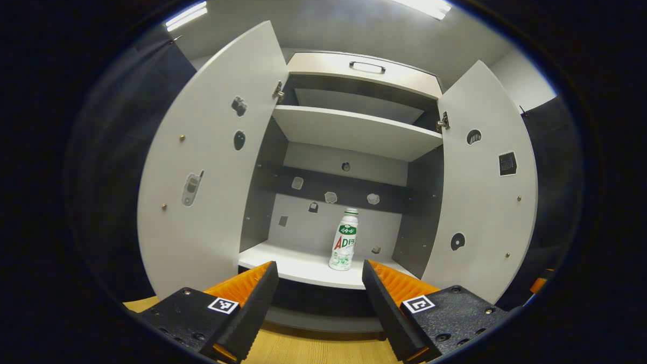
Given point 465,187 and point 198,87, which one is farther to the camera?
point 465,187

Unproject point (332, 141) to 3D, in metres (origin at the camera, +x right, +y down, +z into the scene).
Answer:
(0.033, -0.160, 0.582)

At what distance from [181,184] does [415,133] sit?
50.4 cm

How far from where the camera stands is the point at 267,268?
4.91 inches

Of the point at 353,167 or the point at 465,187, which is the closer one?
the point at 465,187

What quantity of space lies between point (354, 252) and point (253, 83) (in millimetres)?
673

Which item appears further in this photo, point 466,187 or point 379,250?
point 379,250

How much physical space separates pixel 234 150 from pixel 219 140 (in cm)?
4.8

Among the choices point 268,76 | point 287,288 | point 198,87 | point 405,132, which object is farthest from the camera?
point 287,288

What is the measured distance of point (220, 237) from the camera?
0.872 ft

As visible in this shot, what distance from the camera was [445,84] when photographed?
387 millimetres

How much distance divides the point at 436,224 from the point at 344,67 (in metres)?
0.56

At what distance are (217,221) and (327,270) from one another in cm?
31.5

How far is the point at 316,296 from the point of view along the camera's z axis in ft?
1.68

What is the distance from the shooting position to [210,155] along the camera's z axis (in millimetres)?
214

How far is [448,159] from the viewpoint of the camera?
348 millimetres

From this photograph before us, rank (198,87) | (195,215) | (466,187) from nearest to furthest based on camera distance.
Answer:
(198,87) < (195,215) < (466,187)

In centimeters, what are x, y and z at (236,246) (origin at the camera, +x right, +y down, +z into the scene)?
(-19.6, 16.4, 32.8)

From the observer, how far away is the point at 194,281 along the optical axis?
174mm

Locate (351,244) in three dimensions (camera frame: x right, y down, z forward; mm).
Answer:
(74, 190, 427)

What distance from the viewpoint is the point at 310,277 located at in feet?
1.13

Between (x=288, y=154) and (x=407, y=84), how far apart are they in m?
0.51

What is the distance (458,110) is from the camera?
0.961ft
